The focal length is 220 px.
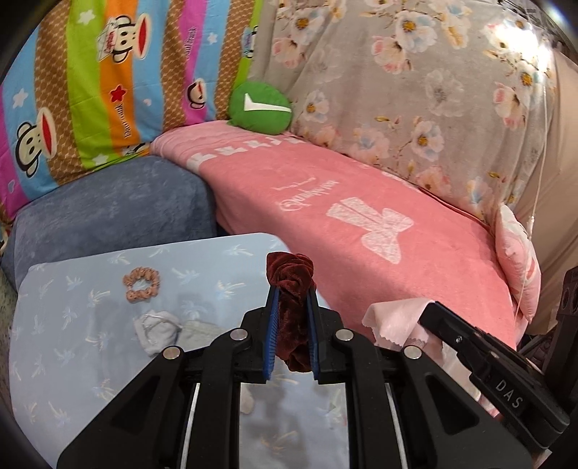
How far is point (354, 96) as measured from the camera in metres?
0.851

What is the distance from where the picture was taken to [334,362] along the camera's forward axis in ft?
0.215

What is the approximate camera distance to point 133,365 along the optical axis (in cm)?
20.8

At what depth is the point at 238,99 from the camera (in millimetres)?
972

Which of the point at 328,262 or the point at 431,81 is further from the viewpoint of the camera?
the point at 431,81

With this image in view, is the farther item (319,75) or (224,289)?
(319,75)

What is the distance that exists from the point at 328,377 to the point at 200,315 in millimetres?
300

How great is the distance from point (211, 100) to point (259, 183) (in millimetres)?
662

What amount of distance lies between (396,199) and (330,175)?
0.830ft

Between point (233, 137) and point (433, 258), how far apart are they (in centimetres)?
87.9

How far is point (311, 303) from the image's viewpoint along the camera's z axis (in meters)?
0.101

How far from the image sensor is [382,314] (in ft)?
0.518

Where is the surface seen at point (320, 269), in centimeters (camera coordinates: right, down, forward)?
(6.1, 7.8, 50.9)

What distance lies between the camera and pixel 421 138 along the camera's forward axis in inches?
30.76

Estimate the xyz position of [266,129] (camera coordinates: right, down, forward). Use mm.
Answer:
(-143, -557, 1061)

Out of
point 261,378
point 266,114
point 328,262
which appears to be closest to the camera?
point 261,378

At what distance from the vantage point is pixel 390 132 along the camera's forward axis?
855 mm
